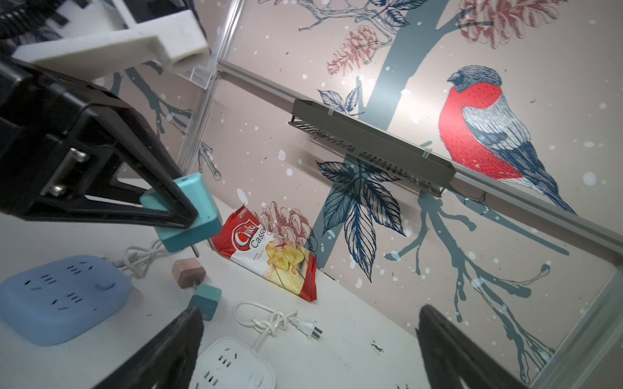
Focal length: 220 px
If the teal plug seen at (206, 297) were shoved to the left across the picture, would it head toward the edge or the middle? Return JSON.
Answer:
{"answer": "the edge"}
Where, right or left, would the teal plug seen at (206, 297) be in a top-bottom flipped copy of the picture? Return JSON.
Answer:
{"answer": "left"}
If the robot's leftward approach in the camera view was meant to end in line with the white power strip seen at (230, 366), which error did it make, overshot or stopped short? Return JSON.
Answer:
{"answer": "stopped short"}
